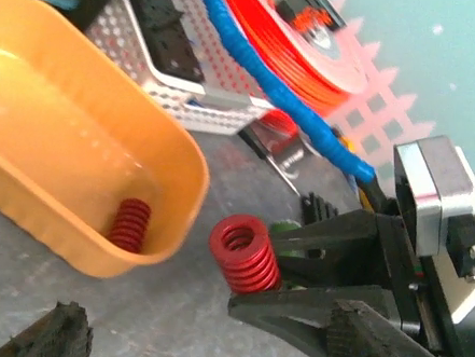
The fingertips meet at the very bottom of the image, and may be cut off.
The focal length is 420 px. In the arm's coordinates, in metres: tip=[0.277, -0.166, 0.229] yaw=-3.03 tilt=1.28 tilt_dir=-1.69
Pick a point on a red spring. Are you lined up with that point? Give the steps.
Red spring: at (240, 242)
Where the gripper would land, going straight down: below the picture
Gap right in the picture ~ 0.061 m
Gap up in the picture ~ 0.092 m
Picture right, in the arm's axes = (cos(yaw), sin(yaw)) = (cos(-3.03), sin(-3.03)) = (-0.994, -0.111)
Picture up, in the arm's axes = (-sin(yaw), cos(yaw)) = (0.111, -0.994)
Move = gap right * picture right + gap up * picture up = 0.061 * (-0.994, -0.111) + 0.092 * (0.111, -0.994) = (-0.050, -0.098) m
New position = tip + move = (0.277, -0.166) + (-0.050, -0.098) = (0.227, -0.264) m
Distance to move = sqrt((-0.050)**2 + (-0.098)**2) = 0.110 m
Lined up (within 0.02 m)? 0.110 >= 0.02, so no
